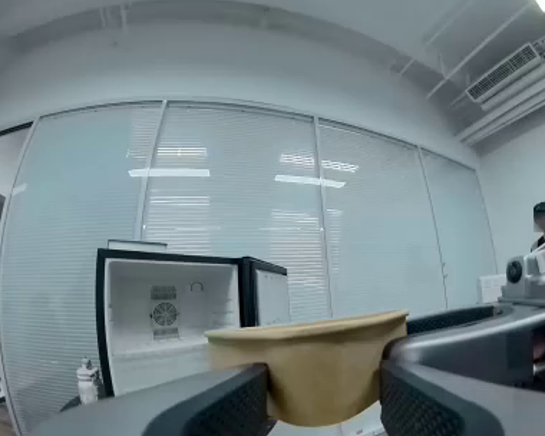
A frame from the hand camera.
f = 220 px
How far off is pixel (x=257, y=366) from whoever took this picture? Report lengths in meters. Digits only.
0.081
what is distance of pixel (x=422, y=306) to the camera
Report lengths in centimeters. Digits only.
129.6
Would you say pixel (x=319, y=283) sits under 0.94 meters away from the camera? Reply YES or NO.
NO
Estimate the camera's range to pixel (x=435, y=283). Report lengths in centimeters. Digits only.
138.8
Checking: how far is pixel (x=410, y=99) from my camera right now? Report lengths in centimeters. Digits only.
213.2
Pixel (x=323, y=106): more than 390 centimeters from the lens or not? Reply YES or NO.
NO
